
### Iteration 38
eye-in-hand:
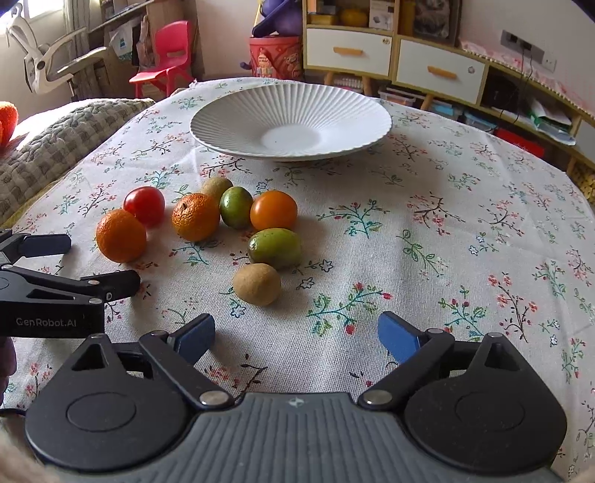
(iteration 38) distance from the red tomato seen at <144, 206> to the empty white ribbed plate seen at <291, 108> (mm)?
222 millimetres

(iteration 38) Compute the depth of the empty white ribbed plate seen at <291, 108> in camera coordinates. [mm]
318 millimetres


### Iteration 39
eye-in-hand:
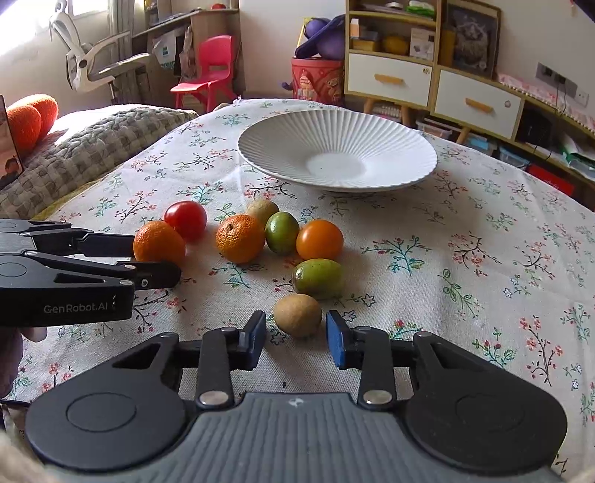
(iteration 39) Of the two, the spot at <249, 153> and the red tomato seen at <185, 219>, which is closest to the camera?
The red tomato seen at <185, 219>


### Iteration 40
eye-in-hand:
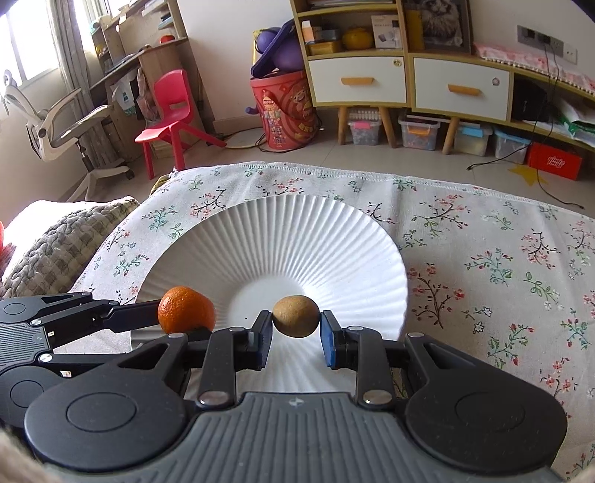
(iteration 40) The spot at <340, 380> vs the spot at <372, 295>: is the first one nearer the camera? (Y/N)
Y


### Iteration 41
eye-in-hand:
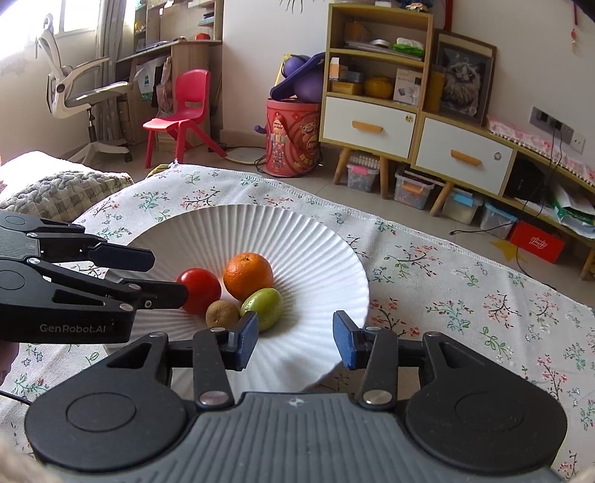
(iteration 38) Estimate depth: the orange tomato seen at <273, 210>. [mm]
188 millimetres

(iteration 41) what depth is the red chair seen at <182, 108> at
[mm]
1283 millimetres


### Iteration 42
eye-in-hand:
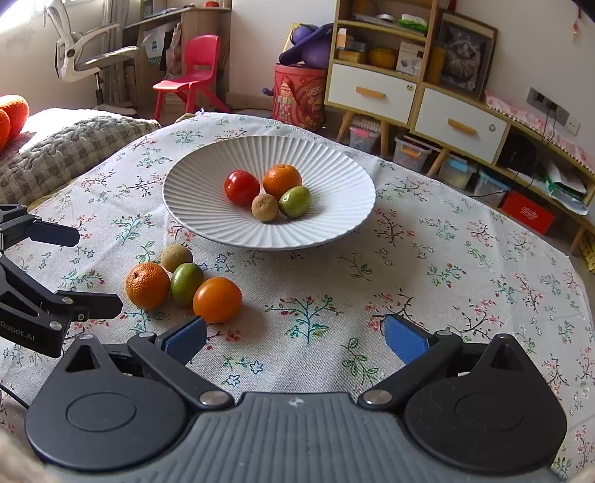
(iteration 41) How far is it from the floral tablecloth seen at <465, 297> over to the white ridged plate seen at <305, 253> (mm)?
180 millimetres

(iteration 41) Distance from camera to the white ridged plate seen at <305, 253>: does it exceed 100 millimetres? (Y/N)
Y

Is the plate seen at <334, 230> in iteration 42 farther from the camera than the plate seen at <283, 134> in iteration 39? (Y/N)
N

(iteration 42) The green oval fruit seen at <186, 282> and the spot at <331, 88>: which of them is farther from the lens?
The spot at <331, 88>

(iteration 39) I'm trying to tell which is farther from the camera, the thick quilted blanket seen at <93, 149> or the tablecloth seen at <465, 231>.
The thick quilted blanket

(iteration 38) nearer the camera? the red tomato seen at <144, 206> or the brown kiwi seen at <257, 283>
The brown kiwi

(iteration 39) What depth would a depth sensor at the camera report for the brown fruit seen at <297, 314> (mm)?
150 millimetres

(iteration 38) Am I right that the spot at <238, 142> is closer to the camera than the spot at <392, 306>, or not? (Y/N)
N

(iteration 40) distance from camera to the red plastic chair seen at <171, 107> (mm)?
1239 millimetres

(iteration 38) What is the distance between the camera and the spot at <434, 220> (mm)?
212 millimetres

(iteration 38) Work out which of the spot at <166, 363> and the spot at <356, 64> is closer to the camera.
The spot at <166, 363>

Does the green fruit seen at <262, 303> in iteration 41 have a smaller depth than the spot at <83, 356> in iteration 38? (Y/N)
N

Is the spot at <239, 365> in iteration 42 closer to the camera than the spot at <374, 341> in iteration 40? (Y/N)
N

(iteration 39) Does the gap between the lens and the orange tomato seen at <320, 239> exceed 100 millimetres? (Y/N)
Y

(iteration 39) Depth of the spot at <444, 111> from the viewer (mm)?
915 millimetres

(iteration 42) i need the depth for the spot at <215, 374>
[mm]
164 millimetres

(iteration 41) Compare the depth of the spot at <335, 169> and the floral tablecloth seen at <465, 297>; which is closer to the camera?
The floral tablecloth seen at <465, 297>

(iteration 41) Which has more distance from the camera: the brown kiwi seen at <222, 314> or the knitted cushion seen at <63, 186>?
The knitted cushion

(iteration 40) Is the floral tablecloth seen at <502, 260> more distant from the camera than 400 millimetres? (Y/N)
N

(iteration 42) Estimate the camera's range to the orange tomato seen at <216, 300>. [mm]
179 millimetres

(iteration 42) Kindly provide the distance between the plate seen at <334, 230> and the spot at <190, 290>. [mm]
120 millimetres

